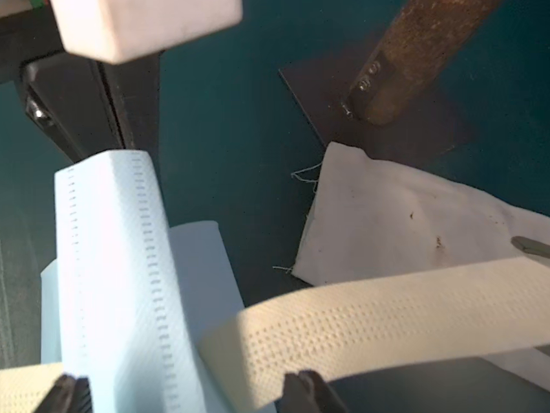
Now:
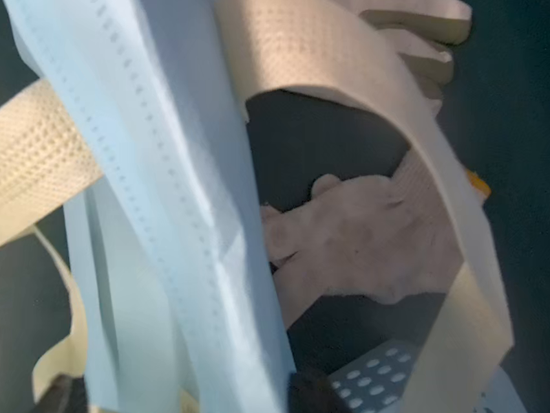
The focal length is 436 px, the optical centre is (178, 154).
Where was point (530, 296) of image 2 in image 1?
out of view
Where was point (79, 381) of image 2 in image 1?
on the gripper
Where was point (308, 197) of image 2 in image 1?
out of view
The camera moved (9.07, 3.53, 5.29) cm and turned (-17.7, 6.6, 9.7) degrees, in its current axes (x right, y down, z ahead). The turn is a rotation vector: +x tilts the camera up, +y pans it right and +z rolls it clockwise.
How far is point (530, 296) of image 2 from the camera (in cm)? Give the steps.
Match in image 1: out of view, so can't triangulate
Depth ≈ 32.9 cm
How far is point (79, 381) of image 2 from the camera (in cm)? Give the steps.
Match in image 1: it moves with the camera, so can't triangulate
Depth ≈ 9.2 cm
